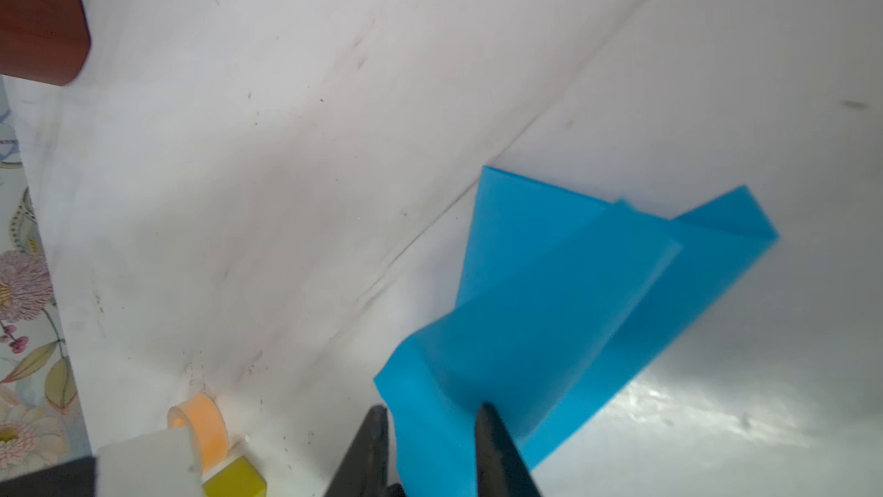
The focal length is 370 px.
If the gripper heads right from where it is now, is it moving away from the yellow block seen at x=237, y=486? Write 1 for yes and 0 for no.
1

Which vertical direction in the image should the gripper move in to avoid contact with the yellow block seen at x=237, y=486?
up

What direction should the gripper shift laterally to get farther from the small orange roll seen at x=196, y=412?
right

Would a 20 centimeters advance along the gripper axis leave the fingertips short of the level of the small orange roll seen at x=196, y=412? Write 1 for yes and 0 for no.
0

